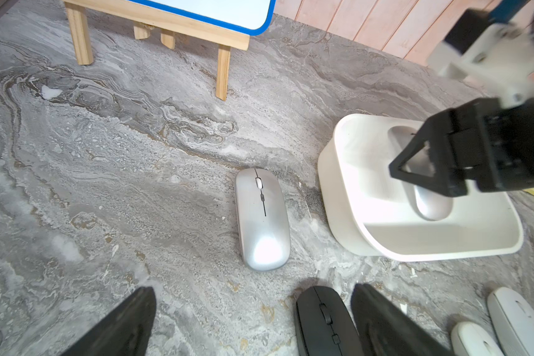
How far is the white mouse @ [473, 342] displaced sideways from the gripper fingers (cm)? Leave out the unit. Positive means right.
24.3
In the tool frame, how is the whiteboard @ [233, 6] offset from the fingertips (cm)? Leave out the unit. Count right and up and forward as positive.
[-2.2, 13.7, 21.3]
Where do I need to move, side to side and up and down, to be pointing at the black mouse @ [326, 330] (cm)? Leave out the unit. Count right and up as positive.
[6.6, -11.9]
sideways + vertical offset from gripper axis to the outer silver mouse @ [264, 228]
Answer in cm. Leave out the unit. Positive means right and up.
[1.0, -5.7]
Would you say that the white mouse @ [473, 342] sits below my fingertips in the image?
yes
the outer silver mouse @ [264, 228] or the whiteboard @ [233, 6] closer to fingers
outer silver mouse
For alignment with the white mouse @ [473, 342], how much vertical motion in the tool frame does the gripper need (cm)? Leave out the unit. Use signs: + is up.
-17.2
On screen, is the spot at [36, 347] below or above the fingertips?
below
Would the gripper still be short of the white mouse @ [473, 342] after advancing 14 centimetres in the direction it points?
no
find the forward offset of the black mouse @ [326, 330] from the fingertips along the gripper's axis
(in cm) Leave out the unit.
4.8
